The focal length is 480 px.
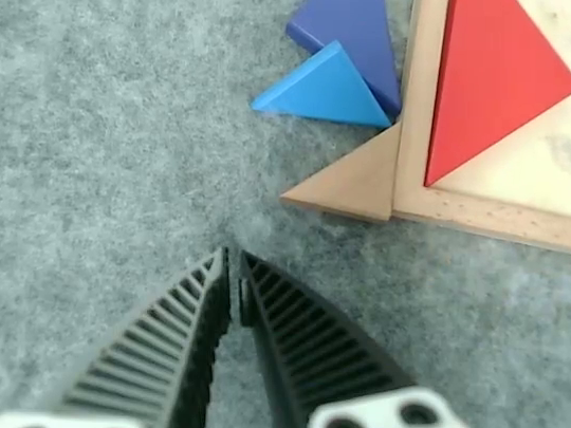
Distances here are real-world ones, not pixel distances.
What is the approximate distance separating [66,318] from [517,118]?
0.156 meters

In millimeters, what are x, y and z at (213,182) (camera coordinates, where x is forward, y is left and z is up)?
(149, 23, 10)

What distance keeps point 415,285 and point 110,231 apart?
97 millimetres

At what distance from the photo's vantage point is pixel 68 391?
85 millimetres

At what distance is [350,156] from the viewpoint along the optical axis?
0.154 meters

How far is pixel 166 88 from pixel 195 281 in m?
0.070

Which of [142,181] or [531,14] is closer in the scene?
[142,181]

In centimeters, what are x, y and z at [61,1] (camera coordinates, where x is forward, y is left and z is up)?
(15.6, 7.3, 7.0)

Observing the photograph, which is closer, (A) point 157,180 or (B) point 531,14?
(A) point 157,180

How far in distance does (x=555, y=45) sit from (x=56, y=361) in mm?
196

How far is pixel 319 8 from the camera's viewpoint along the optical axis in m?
0.162

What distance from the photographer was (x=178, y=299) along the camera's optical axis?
11.3cm

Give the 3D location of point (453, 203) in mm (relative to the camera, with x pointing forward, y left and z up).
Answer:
(153, -54, 3)

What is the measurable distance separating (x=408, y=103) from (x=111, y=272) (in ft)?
0.357

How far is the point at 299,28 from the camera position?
0.520 ft

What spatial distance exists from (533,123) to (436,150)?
0.039m

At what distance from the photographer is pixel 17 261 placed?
140mm

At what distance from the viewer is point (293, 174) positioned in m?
0.154

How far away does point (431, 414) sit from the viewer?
0.076 metres

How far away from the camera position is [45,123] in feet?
0.486
